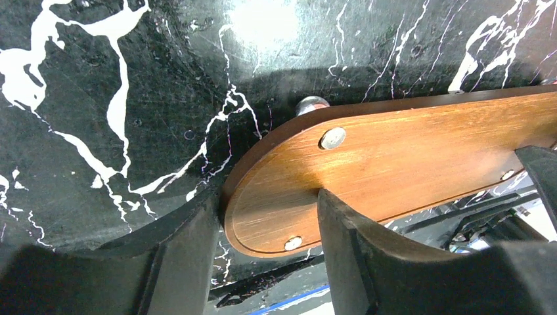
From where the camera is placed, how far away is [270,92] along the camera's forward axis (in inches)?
5.11

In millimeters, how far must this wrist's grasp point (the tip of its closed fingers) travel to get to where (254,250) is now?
38

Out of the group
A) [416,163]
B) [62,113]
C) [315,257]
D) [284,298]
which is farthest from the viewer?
[284,298]

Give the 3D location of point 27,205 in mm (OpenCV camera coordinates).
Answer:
(-103, 19, 117)

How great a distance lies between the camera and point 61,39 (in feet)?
0.28

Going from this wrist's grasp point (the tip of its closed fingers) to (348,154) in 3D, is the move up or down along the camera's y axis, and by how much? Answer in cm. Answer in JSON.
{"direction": "up", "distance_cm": 2.0}

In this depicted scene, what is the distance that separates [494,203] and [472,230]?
52 mm

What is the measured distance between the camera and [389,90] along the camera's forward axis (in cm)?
16.1

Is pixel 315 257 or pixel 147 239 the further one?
pixel 315 257

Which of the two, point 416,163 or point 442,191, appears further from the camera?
point 442,191

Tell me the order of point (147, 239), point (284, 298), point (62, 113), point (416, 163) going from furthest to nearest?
point (284, 298), point (416, 163), point (62, 113), point (147, 239)

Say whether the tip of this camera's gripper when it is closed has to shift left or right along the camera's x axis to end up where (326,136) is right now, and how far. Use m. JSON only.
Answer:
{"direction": "right", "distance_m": 0.024}

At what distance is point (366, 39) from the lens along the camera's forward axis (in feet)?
0.43

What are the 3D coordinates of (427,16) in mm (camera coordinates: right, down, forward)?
(75, -70, 136)

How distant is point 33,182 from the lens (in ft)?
0.37

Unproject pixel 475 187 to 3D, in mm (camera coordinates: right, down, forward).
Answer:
(174, 23, 242)

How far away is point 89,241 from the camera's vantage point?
0.14m

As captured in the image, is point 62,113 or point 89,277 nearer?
point 89,277

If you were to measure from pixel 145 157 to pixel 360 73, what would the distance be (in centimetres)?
11.1

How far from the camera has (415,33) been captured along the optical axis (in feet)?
0.46

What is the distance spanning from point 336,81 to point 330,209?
65mm

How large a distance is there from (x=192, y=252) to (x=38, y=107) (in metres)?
0.07

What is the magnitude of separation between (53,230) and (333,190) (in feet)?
0.45

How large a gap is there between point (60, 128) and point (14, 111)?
0.01 meters

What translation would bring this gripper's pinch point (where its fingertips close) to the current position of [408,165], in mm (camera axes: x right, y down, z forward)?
(82, -14, 17)

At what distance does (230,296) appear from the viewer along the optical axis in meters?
0.25

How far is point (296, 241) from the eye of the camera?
178 mm
